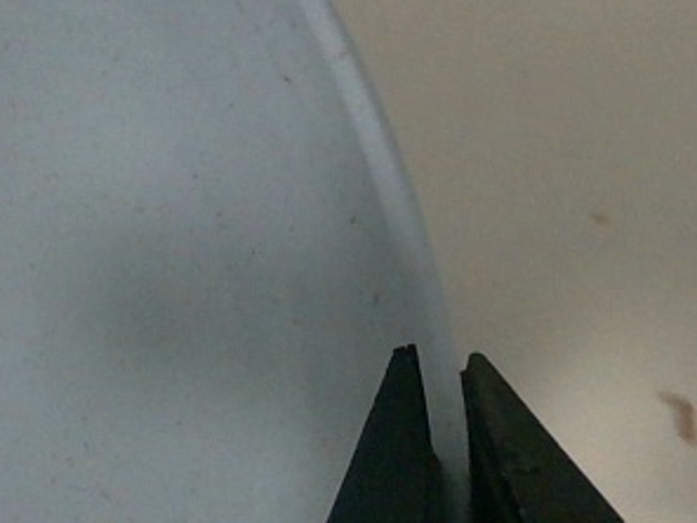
Q: Is distance camera to the spot at pixel <434, 425> smaller than 2 inches? Answer yes or no.
A: No
Q: How far does the spot at pixel <52, 300> lie from the point of view of this shot?
A: 5.4 inches
Q: Report the depth value at the spot at pixel <453, 366>.
A: 3.7 inches
Q: Checking: how far is the spot at pixel <453, 366> from the spot at pixel <516, 286>?
A: 2.5 inches
Q: For this image, determine the depth of the spot at pixel <561, 234>.
A: 6.1 inches
Q: distance the spot at pixel <434, 425> and the spot at pixel <561, 234>
A: 2.9 inches
Q: Depth of the spot at pixel <516, 286> from the viewer?
A: 6.1 inches
